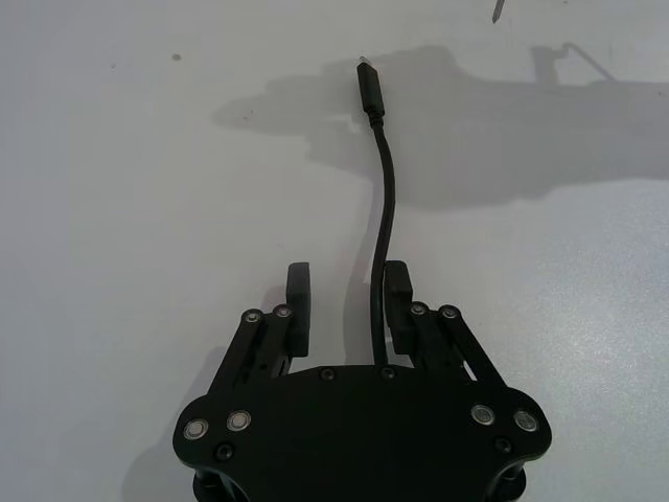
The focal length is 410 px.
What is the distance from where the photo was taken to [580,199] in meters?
0.206

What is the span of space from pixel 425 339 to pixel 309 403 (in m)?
0.053

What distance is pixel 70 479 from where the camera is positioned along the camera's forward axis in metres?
0.163

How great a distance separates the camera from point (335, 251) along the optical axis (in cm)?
19.6

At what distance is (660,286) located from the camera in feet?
0.623

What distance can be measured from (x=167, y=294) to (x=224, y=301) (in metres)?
0.027

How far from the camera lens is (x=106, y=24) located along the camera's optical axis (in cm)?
25.6

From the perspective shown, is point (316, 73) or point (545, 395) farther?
point (316, 73)

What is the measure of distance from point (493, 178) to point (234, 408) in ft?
0.558

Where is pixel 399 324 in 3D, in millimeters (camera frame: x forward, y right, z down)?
(151, 24, 26)

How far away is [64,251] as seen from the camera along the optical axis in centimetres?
20.0

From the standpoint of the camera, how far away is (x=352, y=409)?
0.106 meters

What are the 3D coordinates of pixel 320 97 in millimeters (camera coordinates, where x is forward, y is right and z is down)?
(228, -7, -86)

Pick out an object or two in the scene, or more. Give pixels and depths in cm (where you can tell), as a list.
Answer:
- table [125,157]: 22.1 cm
- data cable [389,187]

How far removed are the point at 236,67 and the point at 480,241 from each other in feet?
0.552

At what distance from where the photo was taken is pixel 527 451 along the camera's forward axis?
95 millimetres
